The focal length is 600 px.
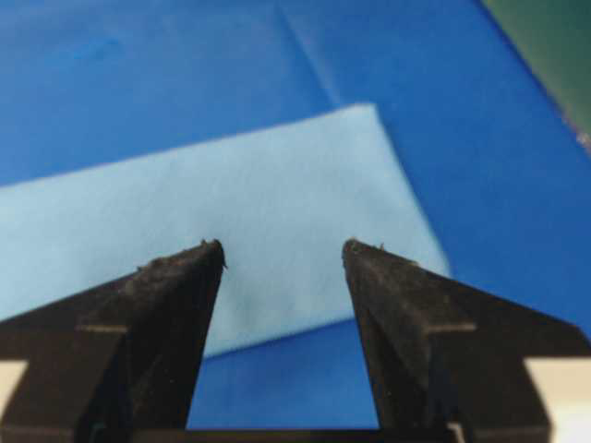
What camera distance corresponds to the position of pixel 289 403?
1.067ft

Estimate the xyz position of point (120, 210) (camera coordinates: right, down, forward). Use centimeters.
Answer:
(-10.7, -1.2, 37.6)

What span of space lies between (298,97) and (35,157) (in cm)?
18.6

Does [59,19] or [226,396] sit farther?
[59,19]

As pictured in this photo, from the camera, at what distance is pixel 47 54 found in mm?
445

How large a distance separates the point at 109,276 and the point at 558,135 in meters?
0.309

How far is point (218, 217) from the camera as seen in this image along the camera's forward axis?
378 mm

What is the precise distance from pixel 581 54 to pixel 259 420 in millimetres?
355

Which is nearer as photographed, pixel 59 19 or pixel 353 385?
pixel 353 385

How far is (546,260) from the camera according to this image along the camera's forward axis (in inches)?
14.29

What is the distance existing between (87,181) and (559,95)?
13.03 inches

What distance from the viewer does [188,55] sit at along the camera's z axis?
453 millimetres

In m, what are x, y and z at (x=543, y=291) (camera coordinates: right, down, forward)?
(0.148, 0.036, 0.353)

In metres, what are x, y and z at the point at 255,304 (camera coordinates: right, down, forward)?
(-0.021, 0.043, 0.349)

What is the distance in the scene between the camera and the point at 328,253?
36.7 centimetres

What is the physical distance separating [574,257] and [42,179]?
33.6 centimetres

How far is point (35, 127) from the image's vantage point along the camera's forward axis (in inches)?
16.13

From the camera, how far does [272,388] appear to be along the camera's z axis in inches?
12.90

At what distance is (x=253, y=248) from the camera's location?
0.368 meters

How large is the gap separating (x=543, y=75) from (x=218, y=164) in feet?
0.806

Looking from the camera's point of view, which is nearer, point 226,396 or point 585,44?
point 226,396
